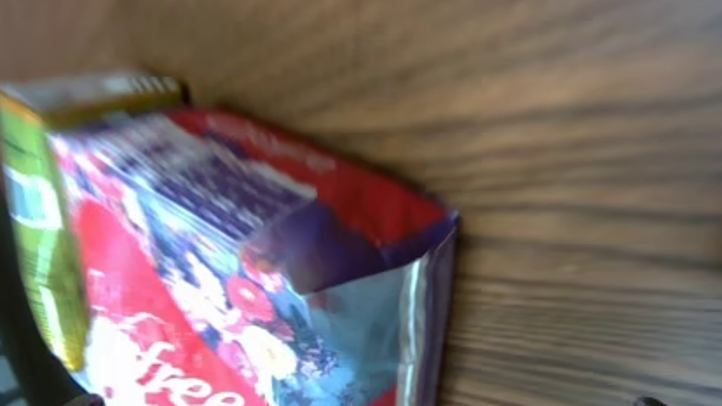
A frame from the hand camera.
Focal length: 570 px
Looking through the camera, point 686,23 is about 10.2 cm away.
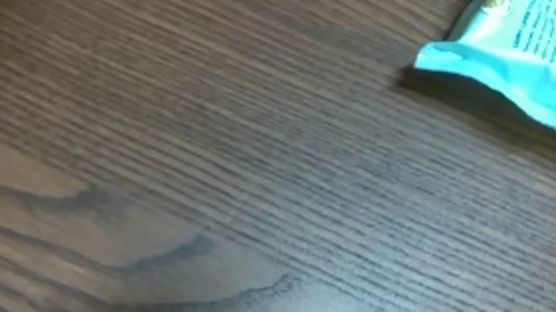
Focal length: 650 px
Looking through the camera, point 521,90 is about 20.9 cm away.
